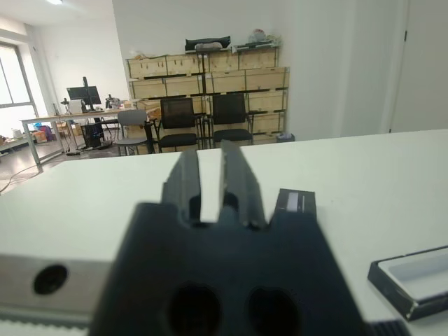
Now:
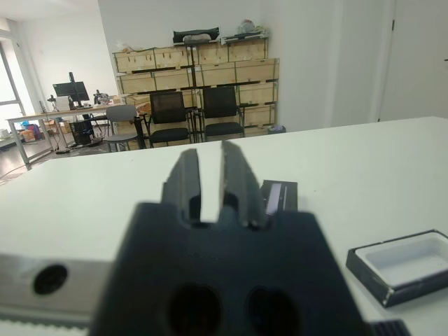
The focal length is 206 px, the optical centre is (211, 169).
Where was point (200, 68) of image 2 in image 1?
[211, 75]
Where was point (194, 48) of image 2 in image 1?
[205, 56]
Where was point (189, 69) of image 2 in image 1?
[199, 76]
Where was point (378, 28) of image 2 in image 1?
[390, 39]
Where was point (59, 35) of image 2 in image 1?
[74, 40]
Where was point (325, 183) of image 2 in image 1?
[341, 193]
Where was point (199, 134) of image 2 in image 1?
[207, 139]
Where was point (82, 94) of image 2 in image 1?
[95, 98]
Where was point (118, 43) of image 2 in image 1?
[132, 49]
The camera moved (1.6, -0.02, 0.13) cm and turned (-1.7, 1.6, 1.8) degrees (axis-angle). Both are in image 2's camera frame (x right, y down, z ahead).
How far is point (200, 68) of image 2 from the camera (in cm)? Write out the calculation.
Match in image 1: (211, 75)
Lens distortion: small
Without the rotation = (211, 75) rotated by (1.7, -1.6, -1.8) degrees = (202, 68)
Disparity in x = 202 - 200 = 2 px, too small to triangulate
Depth: about 243.3 cm
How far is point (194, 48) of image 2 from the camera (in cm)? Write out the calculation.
Match in image 1: (205, 56)
Lens distortion: small
Without the rotation = (205, 56) rotated by (1.7, -1.6, -1.8) degrees = (195, 48)
Disparity in x = 195 - 194 = 1 px, too small to triangulate
Depth: about 242.6 cm
